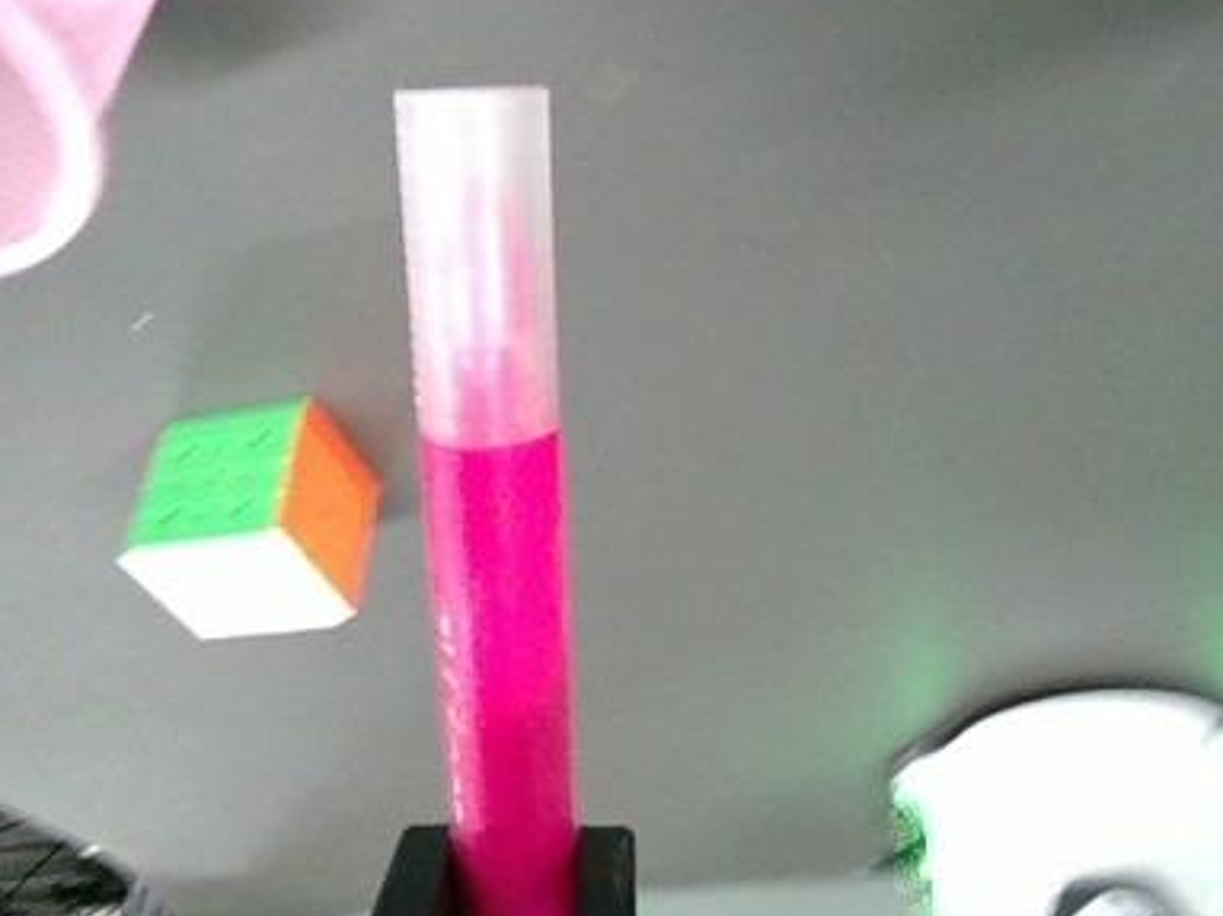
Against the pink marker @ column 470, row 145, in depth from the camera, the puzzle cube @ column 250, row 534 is farther.
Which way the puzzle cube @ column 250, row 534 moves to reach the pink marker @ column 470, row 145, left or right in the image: right.
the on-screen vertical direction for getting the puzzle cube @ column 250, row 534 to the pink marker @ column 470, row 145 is up
